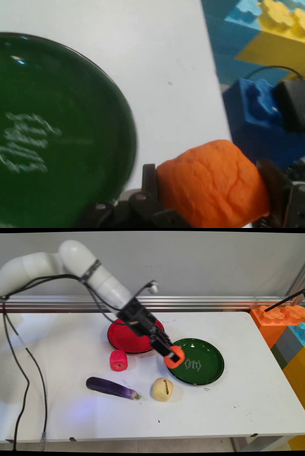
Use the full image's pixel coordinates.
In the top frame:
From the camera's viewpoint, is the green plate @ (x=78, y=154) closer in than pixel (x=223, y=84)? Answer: yes
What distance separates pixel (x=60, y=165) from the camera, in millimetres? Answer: The camera is 334 mm from pixel (x=60, y=165).
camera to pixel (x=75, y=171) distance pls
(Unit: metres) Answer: I'd estimate 0.339 m.
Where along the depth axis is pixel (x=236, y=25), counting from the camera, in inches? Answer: Roughly 45.6 in from the viewpoint.
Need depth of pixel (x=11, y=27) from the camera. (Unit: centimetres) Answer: Close to 39.6 cm.
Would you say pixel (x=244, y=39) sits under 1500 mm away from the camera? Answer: yes
